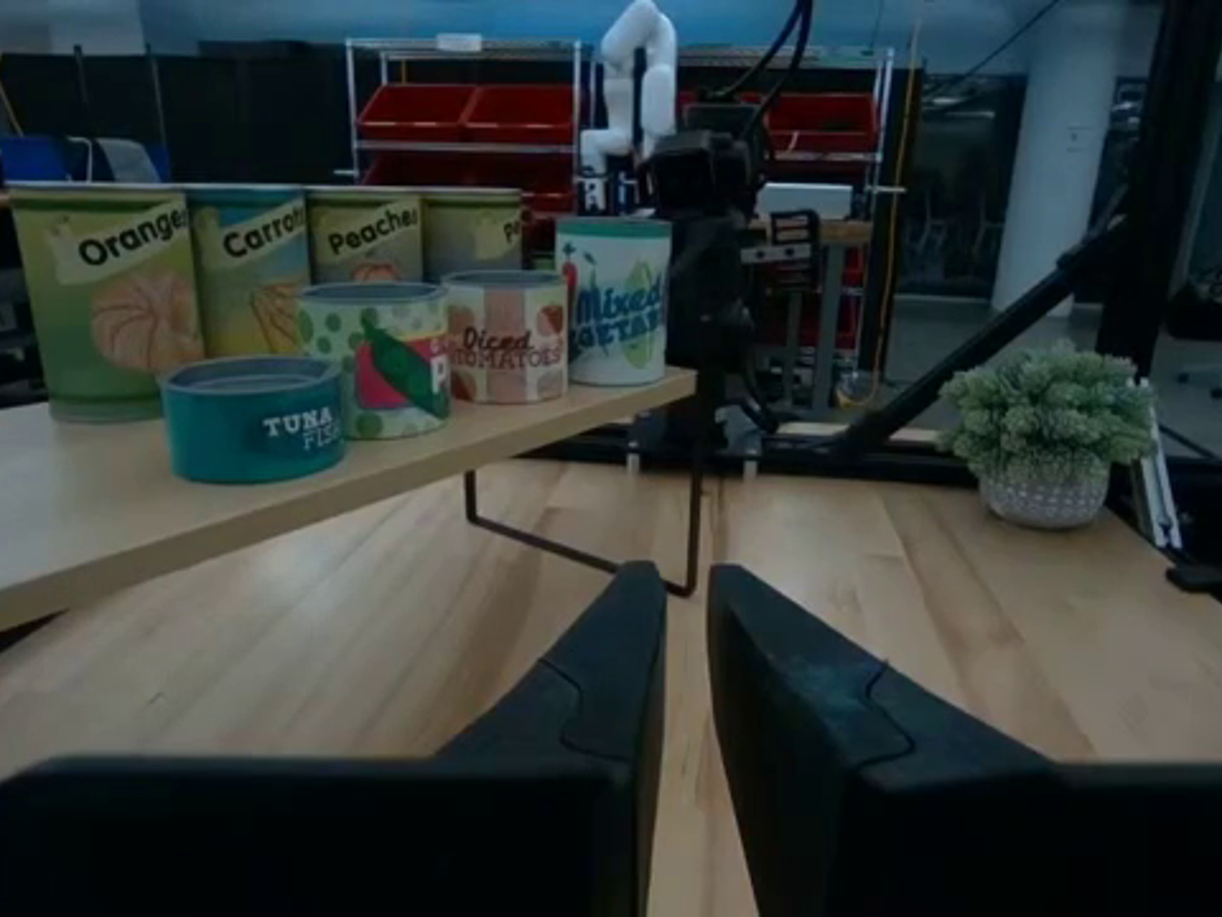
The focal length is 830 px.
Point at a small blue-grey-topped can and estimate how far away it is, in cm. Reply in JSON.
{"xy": [253, 406], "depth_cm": 28.8}
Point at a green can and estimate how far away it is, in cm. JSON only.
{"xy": [105, 253], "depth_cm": 33.8}
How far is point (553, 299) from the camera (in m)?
0.403
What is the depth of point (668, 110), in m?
2.278
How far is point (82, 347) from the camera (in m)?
0.348
